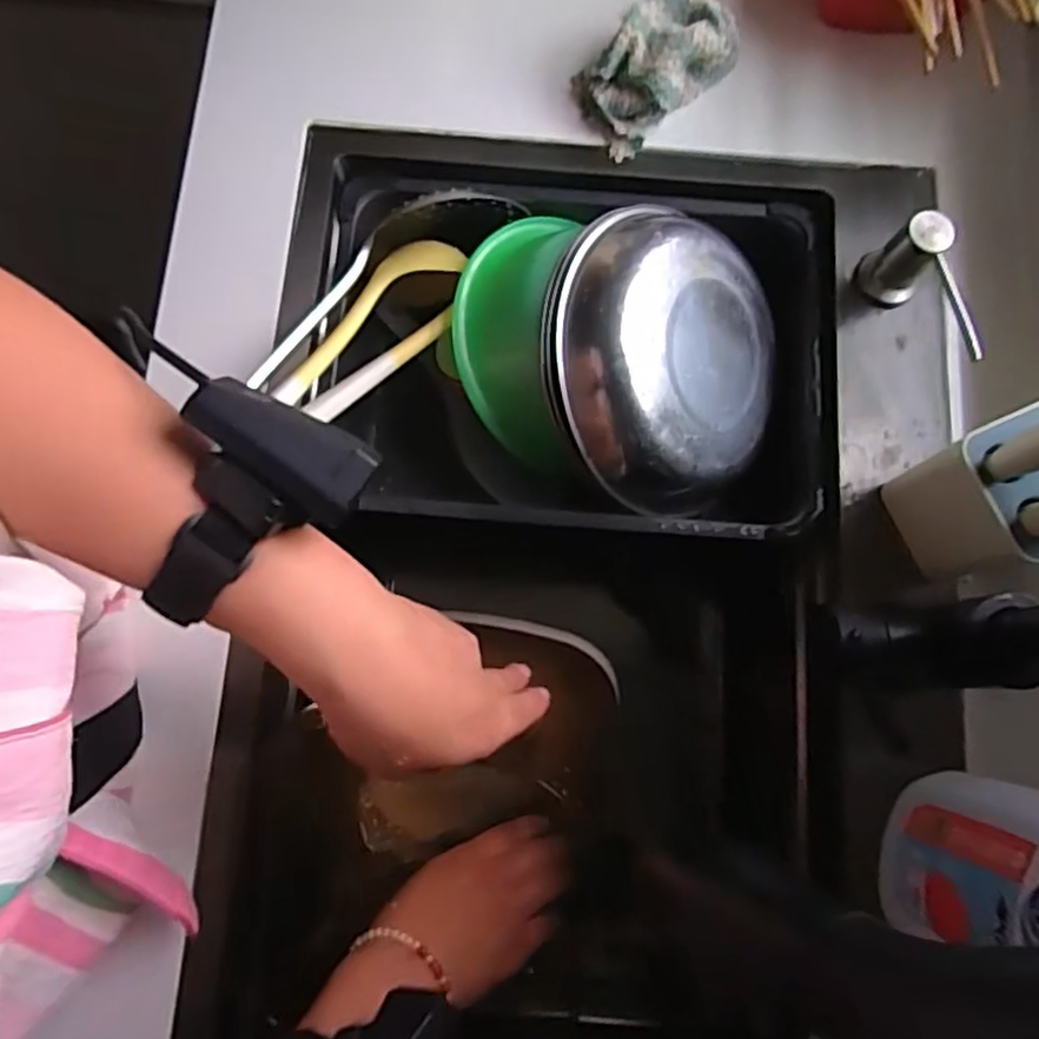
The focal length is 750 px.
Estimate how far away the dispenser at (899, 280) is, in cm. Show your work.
Endpoints: (852, 275), (984, 350)
Real span ≈ 9.9 cm
Apparent span = √((984 − 852)² + (350 − 275)²) = 152 px
Distance from the camera = focal length × real span ÷ apparent span = 750 × 9.9 ÷ 152 = 48.8 cm
